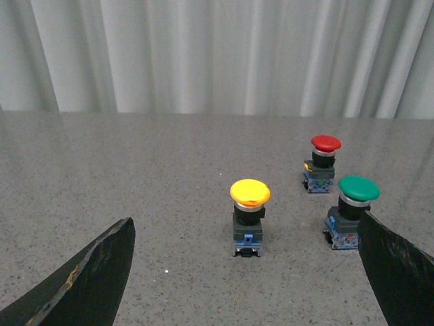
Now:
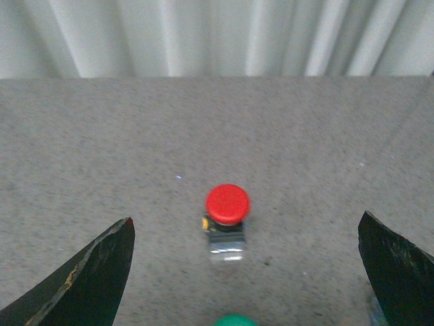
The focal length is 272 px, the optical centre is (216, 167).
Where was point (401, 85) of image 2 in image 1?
[419, 124]
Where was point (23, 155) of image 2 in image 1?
[155, 146]
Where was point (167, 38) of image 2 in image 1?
[249, 86]
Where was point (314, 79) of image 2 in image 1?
[352, 119]
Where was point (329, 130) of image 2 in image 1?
[372, 143]
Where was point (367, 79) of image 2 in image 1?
[392, 121]
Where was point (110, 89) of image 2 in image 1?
[204, 119]
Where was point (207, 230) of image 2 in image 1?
[309, 168]
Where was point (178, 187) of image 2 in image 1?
[273, 164]
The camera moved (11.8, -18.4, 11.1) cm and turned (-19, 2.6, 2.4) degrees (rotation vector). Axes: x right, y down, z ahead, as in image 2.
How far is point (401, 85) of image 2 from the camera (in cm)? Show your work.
Same point in image 1: (419, 124)
Lens distortion: small
With the camera's turn undone = (419, 124) rotated by (19, -2.6, -2.4) degrees = (419, 16)
Parallax in y = 16 - 85 = -69 px
Pixels from centre = 16 - 167 = -151 px
Depth = (focal length * move down - pixels from centre * move ahead) / parallax = (272 * (-18.4) - (-151) * 11.1) / (-69) = (-5004.8 - (-1676.1)) / (-69) = -3328.7 / (-69) = 48.2 cm
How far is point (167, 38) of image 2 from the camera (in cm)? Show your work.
Same point in image 1: (249, 86)
Lens distortion: small
With the camera's turn undone = (249, 86) rotated by (19, -2.6, -2.4) degrees = (235, -28)
Parallax in x = 235 - 167 = 68 px
Pixels from centre = 235 - 216 = 19 px
Depth = (focal length * move right - pixels from centre * move ahead) / parallax = (272 * 11.8 - 19 * 11.1) / 68 = (3209.6 - 210.9) / 68 = 2998.7 / 68 = 44.1 cm
